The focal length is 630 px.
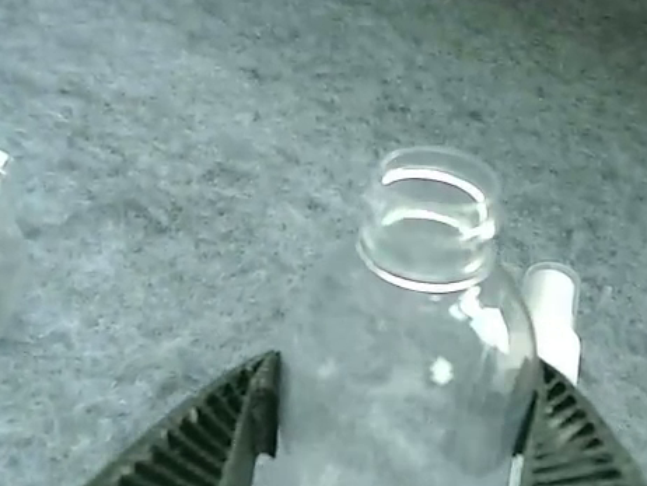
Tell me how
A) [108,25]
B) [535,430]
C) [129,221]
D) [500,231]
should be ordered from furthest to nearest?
[108,25] > [500,231] > [129,221] > [535,430]

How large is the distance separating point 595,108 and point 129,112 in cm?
19.5

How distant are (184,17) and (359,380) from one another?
0.647 feet

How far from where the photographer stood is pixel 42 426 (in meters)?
0.159

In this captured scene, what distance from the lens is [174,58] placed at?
24.5 cm

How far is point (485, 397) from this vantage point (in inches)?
4.31

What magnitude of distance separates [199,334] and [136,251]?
34mm

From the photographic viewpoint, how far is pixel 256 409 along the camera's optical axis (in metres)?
0.111

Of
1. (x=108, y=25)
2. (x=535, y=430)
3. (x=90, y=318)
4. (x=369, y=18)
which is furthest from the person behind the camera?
(x=369, y=18)

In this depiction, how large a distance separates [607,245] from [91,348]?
178 mm

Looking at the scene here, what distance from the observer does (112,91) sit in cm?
22.9

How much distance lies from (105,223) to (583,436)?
15.1 centimetres

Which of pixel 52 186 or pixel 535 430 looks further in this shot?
pixel 52 186

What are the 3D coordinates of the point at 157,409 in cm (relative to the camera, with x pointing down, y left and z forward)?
(4.4, 4.3, 16.7)

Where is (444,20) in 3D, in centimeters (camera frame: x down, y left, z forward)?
(-10.3, -5.6, 29.2)

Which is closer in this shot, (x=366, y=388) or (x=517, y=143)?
(x=366, y=388)

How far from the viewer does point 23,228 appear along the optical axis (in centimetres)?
19.0

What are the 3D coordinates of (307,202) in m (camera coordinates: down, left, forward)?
(-0.014, 0.005, 0.216)

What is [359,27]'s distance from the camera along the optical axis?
0.278m

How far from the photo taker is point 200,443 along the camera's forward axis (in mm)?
99

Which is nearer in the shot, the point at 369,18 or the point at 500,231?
the point at 500,231

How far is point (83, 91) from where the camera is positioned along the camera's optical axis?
226 mm
